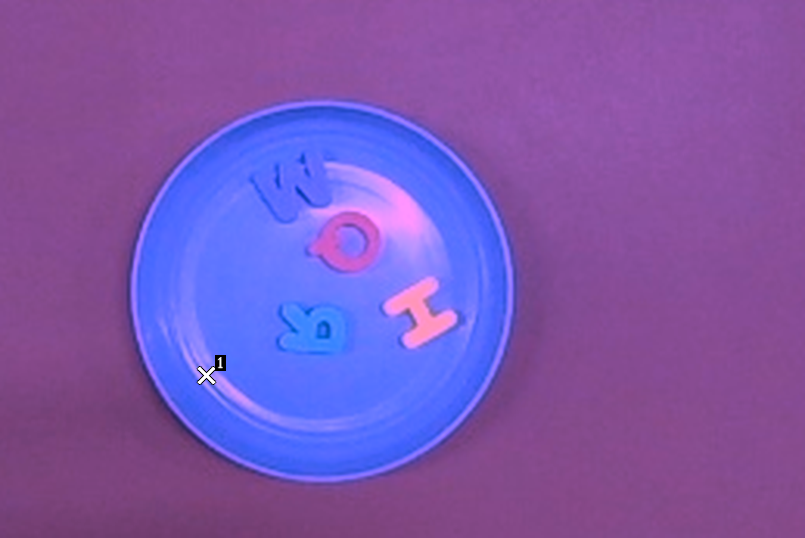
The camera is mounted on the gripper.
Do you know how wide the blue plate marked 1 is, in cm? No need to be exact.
20
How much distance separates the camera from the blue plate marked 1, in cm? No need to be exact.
64
